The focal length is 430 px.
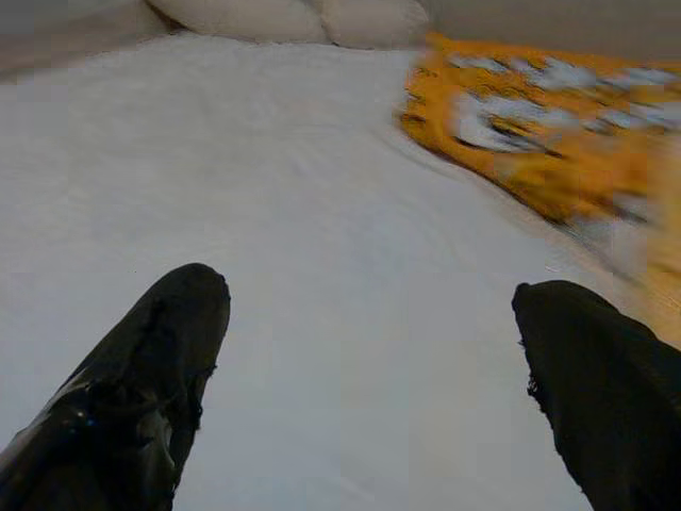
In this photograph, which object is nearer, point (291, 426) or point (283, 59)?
point (291, 426)

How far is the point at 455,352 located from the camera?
321mm

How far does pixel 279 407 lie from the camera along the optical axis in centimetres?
28.5

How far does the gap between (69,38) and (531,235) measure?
100.1 centimetres

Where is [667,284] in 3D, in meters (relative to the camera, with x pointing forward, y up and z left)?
(0.347, -0.026, -0.266)

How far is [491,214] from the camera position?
0.474 m

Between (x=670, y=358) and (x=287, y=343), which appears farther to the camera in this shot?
(x=287, y=343)

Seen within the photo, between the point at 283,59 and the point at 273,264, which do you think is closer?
the point at 273,264

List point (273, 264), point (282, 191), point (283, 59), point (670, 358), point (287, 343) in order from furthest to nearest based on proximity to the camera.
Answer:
point (283, 59), point (282, 191), point (273, 264), point (287, 343), point (670, 358)

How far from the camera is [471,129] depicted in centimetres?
58.9

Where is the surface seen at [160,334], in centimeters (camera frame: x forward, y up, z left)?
(7.1, -1.3, 2.9)

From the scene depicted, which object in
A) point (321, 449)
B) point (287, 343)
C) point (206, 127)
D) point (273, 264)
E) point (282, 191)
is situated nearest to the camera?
point (321, 449)

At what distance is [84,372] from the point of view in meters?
0.062

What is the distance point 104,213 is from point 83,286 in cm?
12.1

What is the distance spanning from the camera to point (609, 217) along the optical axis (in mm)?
418

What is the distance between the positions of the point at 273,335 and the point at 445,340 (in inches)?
5.18

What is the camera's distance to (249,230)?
1.453 ft

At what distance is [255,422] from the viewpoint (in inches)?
10.89

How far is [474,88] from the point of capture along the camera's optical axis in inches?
31.74

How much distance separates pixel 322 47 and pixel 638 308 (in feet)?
3.111

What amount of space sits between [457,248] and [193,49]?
0.940 m

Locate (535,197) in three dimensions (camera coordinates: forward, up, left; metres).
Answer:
(0.479, 0.062, -0.219)

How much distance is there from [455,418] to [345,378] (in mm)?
78
